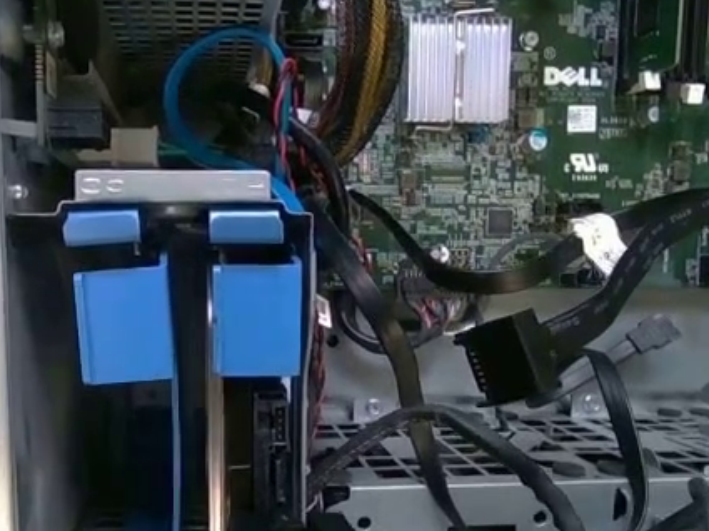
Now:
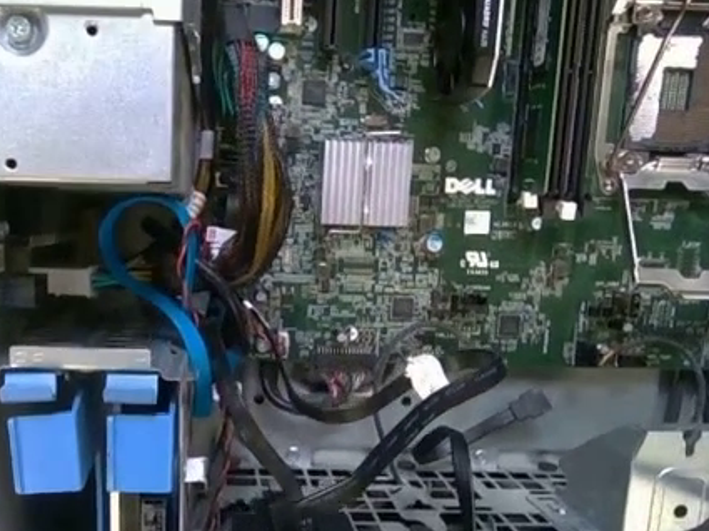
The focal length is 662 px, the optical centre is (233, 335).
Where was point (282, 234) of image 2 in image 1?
[391, 88]
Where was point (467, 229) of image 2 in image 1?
[571, 127]
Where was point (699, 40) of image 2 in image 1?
out of view
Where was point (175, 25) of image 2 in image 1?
out of view
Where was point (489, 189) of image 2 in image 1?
[594, 79]
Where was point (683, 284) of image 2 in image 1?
out of view
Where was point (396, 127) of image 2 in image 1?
[489, 5]
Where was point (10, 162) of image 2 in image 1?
out of view
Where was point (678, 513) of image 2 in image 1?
out of view
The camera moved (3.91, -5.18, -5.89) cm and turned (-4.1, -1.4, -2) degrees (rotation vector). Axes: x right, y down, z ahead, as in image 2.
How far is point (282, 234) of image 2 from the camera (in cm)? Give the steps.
In image 1: (391, 88)
Lens distortion: small
Without the rotation = (391, 88) rotated by (4.1, 1.4, 2) degrees = (423, 37)
Disparity in y = 37 − 234 = -197 px
Pixels from centre = 37 − 335 = -298 px
Depth = (focal length × move down − pixels from centre × move ahead) / disparity = (662 × (-5.18) − (-298) × (-5.89)) / (-197) = (-3429.16 − 1755.22) / (-197) = -5184.38 / (-197) = 26.3 cm
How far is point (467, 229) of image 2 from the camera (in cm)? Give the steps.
In image 1: (571, 127)
Lens distortion: small
Without the rotation = (571, 127) rotated by (4.1, 1.4, 2) degrees = (609, 83)
Disparity in y = 83 − 229 = -146 px
Pixels from centre = 83 − 335 = -252 px
Depth = (focal length × move down − pixels from centre × move ahead) / disparity = (662 × (-5.18) − (-252) × (-5.89)) / (-146) = (-3429.16 − 1484.28) / (-146) = -4913.44 / (-146) = 33.7 cm
